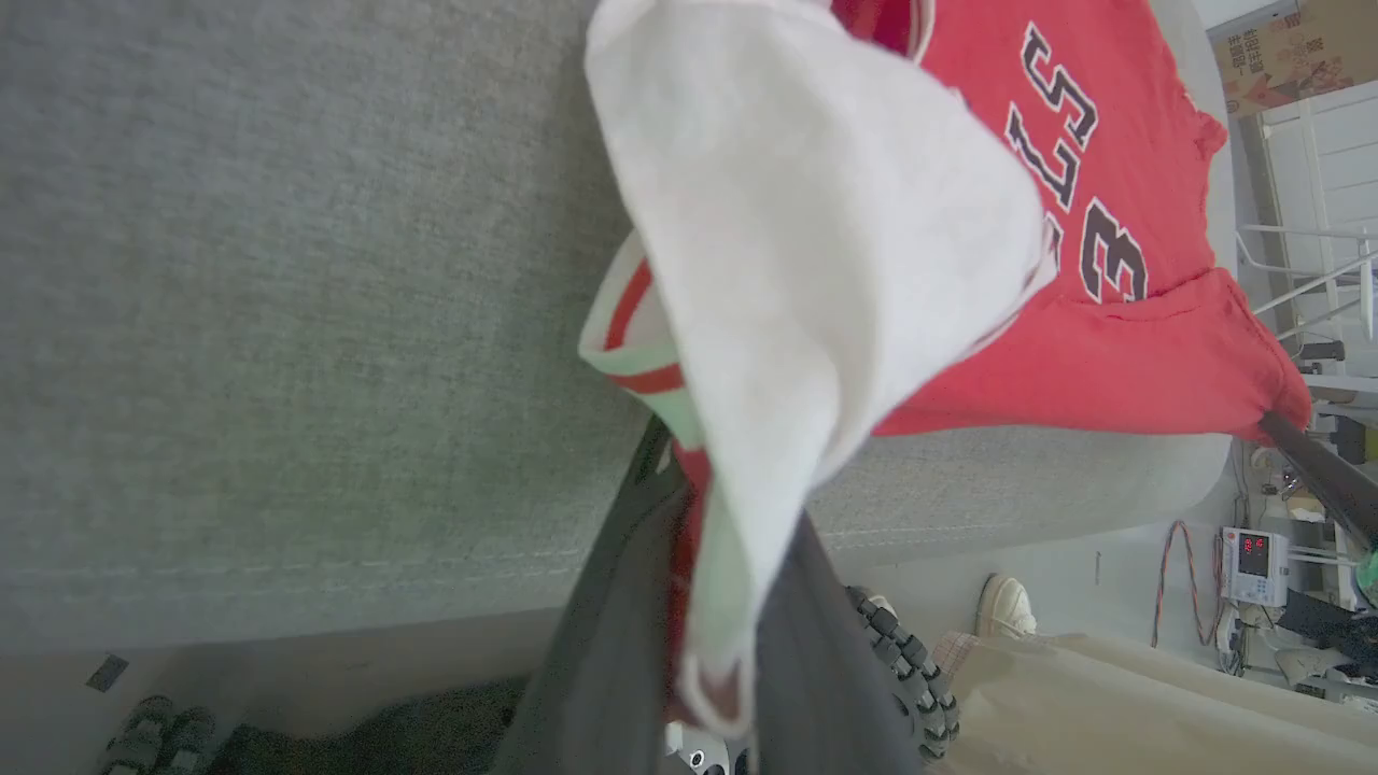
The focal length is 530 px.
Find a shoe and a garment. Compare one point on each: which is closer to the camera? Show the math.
Shoe: pixel (1007, 620), depth: about 79.4 cm
Garment: pixel (1055, 68), depth: about 19.2 cm
Compare the depths: 19.2 < 79.4
Closer to the camera: garment
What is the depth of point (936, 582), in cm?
76.6
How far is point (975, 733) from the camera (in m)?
0.55
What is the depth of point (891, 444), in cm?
17.4
